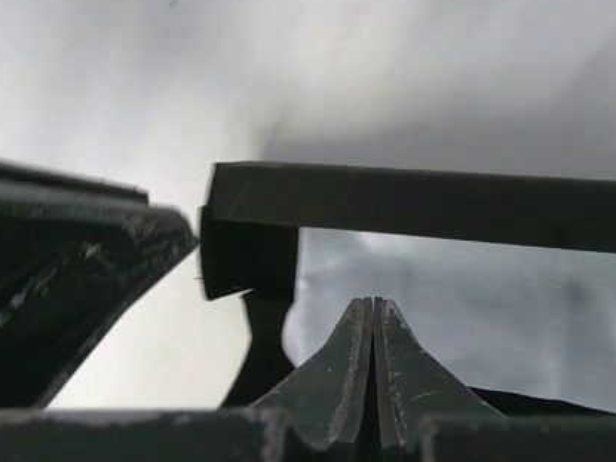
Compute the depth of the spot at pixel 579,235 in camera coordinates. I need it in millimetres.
148 millimetres
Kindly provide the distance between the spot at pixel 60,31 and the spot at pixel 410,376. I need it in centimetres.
27 centimetres
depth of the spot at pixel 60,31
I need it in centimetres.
29 centimetres
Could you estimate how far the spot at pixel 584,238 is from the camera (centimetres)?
15 centimetres
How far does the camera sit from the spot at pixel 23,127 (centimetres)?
31 centimetres
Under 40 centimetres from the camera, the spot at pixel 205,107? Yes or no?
Yes
